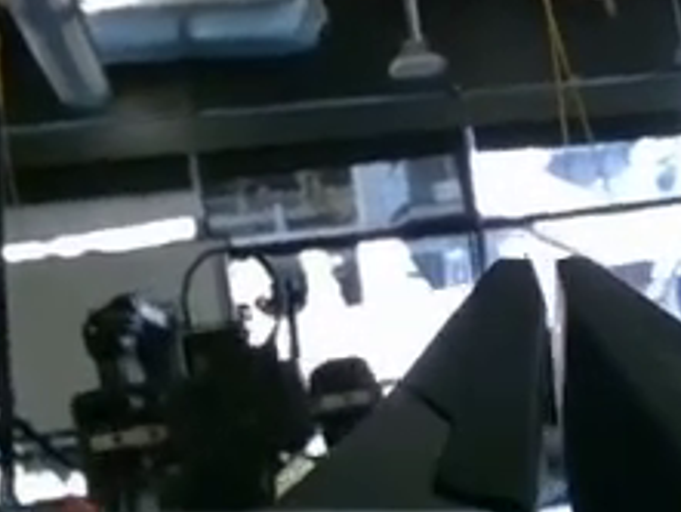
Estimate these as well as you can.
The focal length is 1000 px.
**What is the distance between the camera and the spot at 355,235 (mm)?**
4712 mm.

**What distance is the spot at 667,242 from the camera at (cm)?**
470.7 cm.

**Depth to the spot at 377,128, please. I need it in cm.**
475.2 cm.

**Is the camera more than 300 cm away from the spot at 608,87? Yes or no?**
Yes.

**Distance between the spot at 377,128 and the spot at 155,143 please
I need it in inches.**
40.3 in.

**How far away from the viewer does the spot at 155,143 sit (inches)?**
186.5 in.

